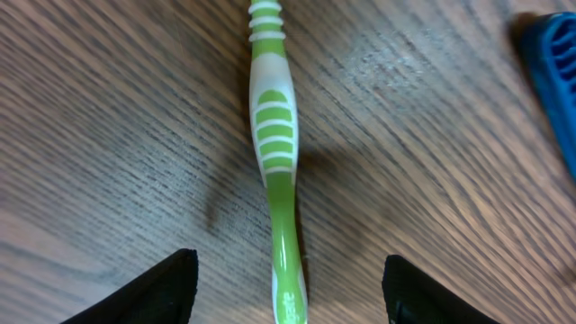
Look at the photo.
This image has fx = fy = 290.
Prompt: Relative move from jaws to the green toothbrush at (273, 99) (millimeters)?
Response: 3 mm to the left; 53 mm up; 7 mm forward.

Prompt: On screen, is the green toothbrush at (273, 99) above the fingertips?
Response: Yes.

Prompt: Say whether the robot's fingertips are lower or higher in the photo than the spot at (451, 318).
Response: Higher.

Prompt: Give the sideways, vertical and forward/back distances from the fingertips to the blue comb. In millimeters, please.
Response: 69 mm to the right; 68 mm up; 11 mm forward.

